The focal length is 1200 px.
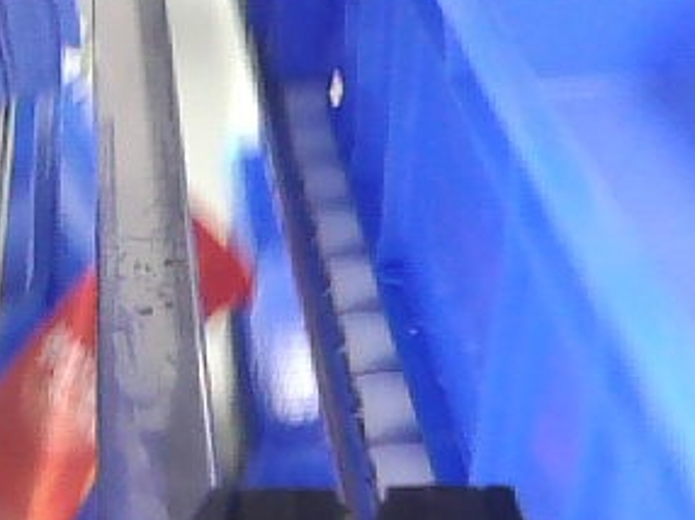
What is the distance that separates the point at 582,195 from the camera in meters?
0.27

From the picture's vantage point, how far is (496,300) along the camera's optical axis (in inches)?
13.73

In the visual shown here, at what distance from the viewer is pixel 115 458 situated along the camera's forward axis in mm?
399

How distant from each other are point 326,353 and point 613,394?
23.1 cm

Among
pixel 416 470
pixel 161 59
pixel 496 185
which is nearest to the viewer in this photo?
pixel 496 185

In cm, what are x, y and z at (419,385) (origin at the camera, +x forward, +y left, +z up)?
(46.3, -2.8, -4.8)

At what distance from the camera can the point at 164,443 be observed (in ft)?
1.32

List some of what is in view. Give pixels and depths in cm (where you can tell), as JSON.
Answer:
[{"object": "metal divider", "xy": [134, 253], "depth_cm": 48.8}, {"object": "red package", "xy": [37, 450]}]

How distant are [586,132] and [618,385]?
32.5cm

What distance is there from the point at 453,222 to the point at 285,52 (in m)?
0.22

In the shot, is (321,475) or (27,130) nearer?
(321,475)

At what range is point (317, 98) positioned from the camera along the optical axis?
0.60 metres

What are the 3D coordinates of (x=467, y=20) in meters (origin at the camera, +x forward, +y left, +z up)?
(0.332, -0.033, 0.067)

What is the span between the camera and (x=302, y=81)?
0.60 metres

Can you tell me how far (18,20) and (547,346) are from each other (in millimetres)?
360

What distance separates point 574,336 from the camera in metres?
0.27

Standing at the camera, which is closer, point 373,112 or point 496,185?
point 496,185

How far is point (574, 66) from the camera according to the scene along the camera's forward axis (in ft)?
1.90
